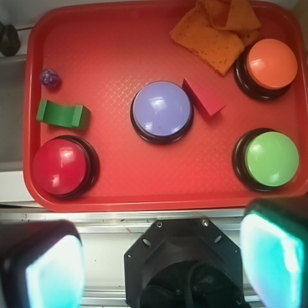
Q1. How much is the distance from point 123,81 to the purple ball at pixel 49,77?
A1. 9.9 cm.

Q2. How far off is the purple ball at pixel 49,77 from whoever took this picture?
A2. 28.9 cm.

Q3. How far into the scene is point 123,81, counting from the camera?
A3. 30.3 cm.

Q4. does point 235,42 exceed 20 cm in distance from the camera
A4. Yes.

Q5. Depth check: which is nearer the camera, point 39,40 or point 282,163?
A5. Point 282,163.

Q6. Report the depth value at point 137,167.
A6. 29.4 cm.

Q7. Where along the depth axis is point 251,94, counting from the camera?
A7. 29.1 cm.

Q8. What's the camera depth reading for point 181,117?
A8. 27.1 cm.

